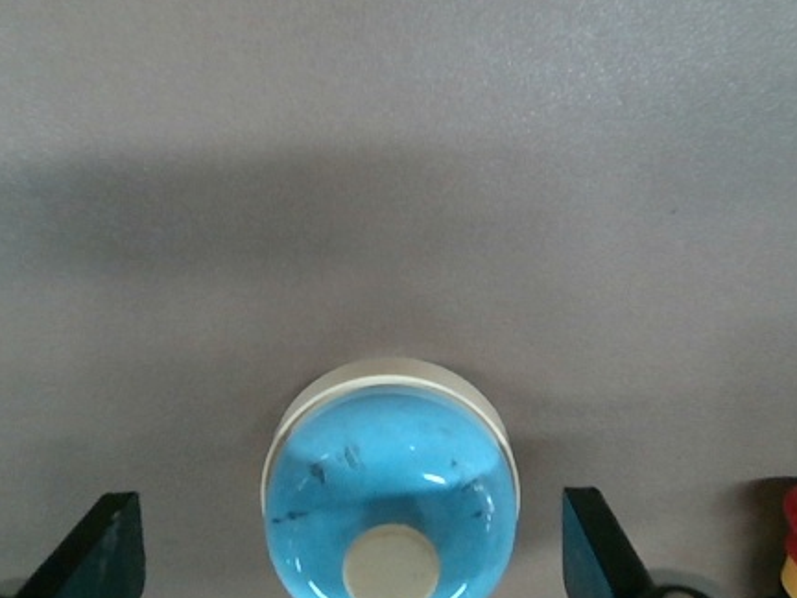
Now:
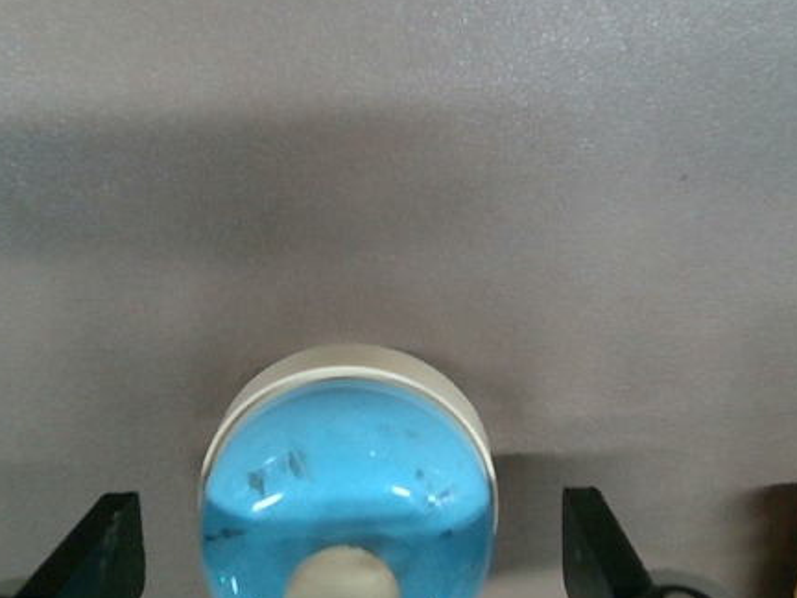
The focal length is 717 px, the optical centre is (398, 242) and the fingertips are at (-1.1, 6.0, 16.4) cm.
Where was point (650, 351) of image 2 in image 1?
[648, 361]
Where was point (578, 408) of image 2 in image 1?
[586, 410]
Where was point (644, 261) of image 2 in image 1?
[642, 283]
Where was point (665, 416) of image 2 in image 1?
[662, 417]
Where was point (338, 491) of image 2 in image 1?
[386, 479]
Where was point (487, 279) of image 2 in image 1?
[506, 300]
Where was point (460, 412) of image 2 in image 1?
[485, 413]
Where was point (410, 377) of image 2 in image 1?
[442, 384]
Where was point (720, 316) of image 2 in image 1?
[709, 330]
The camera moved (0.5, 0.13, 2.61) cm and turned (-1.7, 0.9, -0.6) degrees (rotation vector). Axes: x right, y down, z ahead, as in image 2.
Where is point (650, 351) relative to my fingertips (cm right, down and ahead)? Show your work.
Same point in image 1: (648, 361)
Lens distortion: small
With the camera's turn undone = (648, 361) rotated by (1.7, -0.9, 0.6) degrees = (633, 341)
Parallax in x = 633 - 650 = -17 px
Pixels from centre = 633 - 398 = 235 px
Depth = (focal length * move right - pixels from centre * move ahead) / parallax = (717 * 0.5 - 235 * 2.61) / (-17) = (358.5 - 613.35) / (-17) = -254.85 / (-17) = 15.0 cm
Right of the camera = (x - centre x) * depth / focal length = (650 - 398) * 15.0 / 717 = 5.3 cm
Down from the camera = (y - centre y) * depth / focal length = (351 - 242) * 15.0 / 717 = 2.3 cm
Offset = (right, down, depth) - fingertips = (5.3, 2.3, 15.0) - (-1.1, 6.0, 16.4) = (6.4, -3.7, -1.4) cm
If I closed now, would that point be between the fingertips? no
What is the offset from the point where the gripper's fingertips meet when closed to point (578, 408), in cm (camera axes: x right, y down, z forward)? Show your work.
Same point in image 1: (586, 410)
Lens distortion: small
With the camera's turn undone = (586, 410) rotated by (1.7, -0.9, 0.6) degrees = (571, 389)
Parallax in y = 389 - 408 = -19 px
Pixels from centre = 389 - 242 = 147 px
Depth = (focal length * move down - pixels from centre * move ahead) / parallax = (717 * 0.13 - 147 * 2.61) / (-19) = (93.21 - 383.67) / (-19) = -290.46 / (-19) = 15.3 cm
Right of the camera = (x - centre x) * depth / focal length = (578 - 398) * 15.3 / 717 = 3.8 cm
Down from the camera = (y - centre y) * depth / focal length = (408 - 242) * 15.3 / 717 = 3.5 cm
Offset = (right, down, depth) - fingertips = (3.8, 3.5, 15.3) - (-1.1, 6.0, 16.4) = (4.9, -2.5, -1.1) cm
If I closed now, would that point be between the fingertips? no
